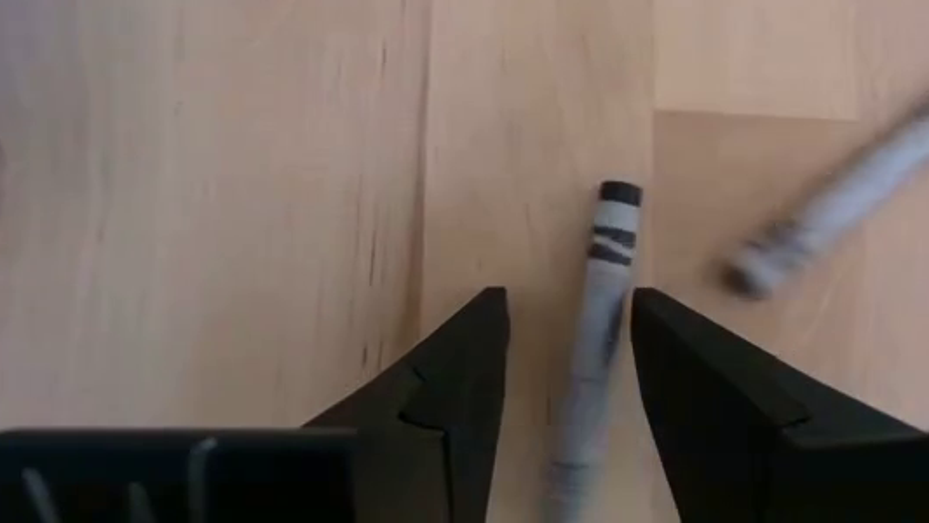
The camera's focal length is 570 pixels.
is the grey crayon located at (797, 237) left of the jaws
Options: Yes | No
No
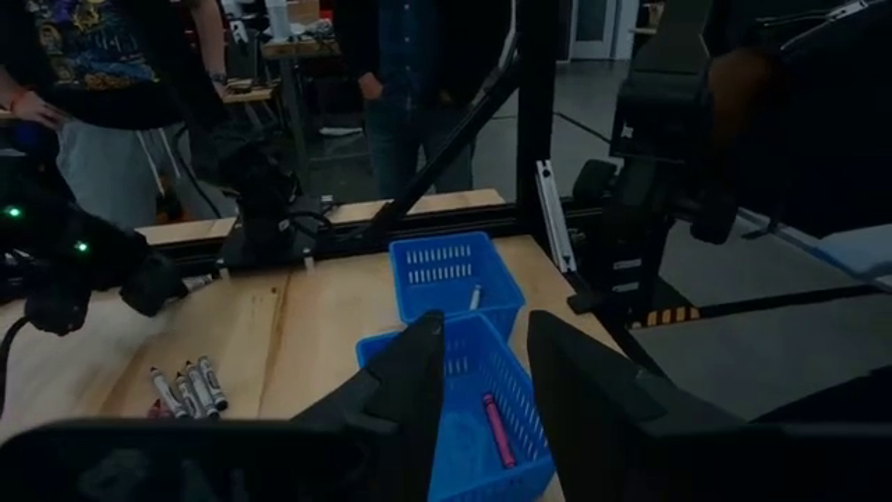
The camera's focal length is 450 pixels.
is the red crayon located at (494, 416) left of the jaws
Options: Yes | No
No
